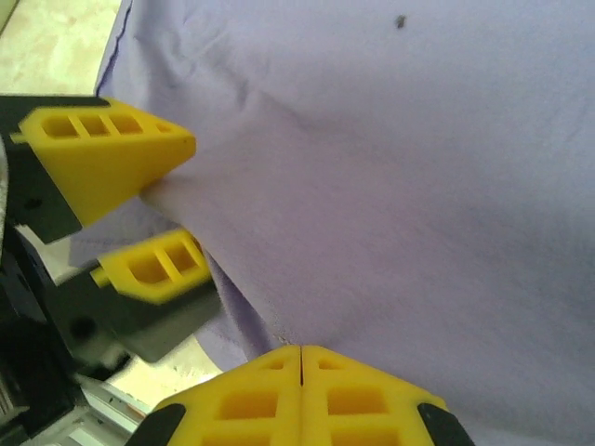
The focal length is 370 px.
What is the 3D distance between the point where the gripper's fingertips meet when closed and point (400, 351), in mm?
115

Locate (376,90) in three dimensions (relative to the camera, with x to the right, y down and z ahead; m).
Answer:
(0.050, -0.088, 0.234)

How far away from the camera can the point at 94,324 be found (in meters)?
0.099

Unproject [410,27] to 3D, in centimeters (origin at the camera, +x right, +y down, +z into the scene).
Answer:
(7.4, -13.0, 23.6)

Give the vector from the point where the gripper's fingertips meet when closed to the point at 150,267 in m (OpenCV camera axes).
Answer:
(-0.048, -0.023, 0.023)

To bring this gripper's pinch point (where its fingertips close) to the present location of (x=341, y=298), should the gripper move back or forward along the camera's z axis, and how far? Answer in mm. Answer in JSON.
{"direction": "forward", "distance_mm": 111}

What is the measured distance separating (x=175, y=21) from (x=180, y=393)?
327 millimetres

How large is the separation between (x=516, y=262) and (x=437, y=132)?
8.5cm

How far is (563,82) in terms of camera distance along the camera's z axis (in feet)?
0.654

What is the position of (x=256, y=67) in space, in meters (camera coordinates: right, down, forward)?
(-0.031, -0.118, 0.269)

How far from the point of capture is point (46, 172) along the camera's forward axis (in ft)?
0.428

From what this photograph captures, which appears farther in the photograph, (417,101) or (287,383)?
(417,101)

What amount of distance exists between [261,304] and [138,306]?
4.21 inches

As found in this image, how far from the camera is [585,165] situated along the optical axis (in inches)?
7.37

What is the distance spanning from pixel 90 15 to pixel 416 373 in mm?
414

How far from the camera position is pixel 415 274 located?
20.0 centimetres

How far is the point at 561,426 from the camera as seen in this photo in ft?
0.546

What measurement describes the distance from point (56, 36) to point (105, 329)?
0.385 metres

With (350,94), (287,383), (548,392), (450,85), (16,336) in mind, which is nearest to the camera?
(287,383)

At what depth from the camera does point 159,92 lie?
294 millimetres

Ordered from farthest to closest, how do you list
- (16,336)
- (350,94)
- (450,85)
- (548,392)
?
(350,94) > (450,85) > (548,392) > (16,336)

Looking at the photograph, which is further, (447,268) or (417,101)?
(417,101)

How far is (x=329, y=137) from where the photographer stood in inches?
9.30

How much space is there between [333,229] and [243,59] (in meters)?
0.154

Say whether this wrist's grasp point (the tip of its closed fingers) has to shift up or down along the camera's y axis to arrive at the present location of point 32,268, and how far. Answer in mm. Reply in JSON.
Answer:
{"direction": "up", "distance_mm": 20}

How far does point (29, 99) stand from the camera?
13.3 centimetres

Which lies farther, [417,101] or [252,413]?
[417,101]
